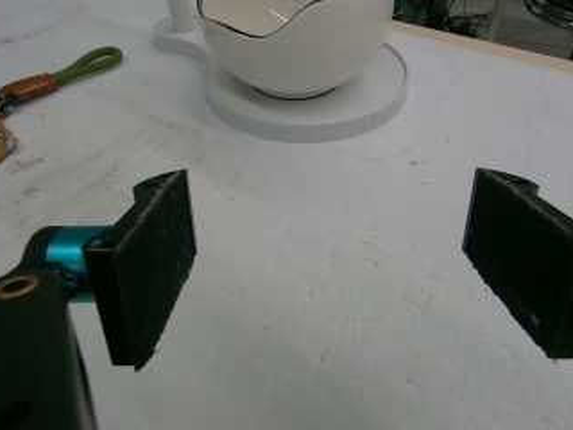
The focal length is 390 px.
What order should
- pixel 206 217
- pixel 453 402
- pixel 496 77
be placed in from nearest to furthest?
1. pixel 453 402
2. pixel 206 217
3. pixel 496 77

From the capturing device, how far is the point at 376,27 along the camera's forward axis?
0.243 m

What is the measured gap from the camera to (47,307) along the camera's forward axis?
0.064 metres

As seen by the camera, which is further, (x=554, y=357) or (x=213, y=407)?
(x=213, y=407)

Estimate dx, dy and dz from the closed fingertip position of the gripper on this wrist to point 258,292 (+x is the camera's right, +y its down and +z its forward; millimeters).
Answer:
(-26, 32, 81)

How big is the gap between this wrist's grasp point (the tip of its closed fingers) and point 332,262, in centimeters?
9.4

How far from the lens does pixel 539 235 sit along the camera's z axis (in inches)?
3.18

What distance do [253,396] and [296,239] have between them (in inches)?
3.32

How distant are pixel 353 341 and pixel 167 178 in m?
0.115

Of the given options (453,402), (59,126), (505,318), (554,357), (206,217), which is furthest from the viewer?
(59,126)

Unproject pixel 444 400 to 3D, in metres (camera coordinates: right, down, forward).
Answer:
(0.064, 0.075, 0.156)

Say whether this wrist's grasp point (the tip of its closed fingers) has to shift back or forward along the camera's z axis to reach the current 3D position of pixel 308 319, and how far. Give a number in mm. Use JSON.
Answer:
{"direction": "forward", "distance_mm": 70}

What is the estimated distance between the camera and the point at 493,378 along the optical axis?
0.160 metres

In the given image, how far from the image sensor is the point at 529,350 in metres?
0.168

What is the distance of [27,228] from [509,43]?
83.62 inches

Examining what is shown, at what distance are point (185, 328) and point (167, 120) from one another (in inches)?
6.84

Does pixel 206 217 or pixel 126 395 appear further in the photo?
pixel 206 217

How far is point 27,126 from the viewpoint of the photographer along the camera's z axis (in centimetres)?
29.7

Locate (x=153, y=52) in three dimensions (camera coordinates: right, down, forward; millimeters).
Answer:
(-128, -156, 376)

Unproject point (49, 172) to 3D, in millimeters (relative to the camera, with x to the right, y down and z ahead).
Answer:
(-156, -28, 259)

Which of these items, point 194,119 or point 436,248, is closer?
point 436,248

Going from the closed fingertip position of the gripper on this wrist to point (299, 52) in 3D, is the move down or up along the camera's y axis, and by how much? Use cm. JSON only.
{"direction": "up", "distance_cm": 10.4}

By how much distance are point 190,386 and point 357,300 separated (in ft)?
0.276

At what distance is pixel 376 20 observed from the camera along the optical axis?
0.239 m

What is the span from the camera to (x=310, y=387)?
16.1cm

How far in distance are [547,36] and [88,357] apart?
2.308 metres

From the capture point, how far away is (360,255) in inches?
8.12
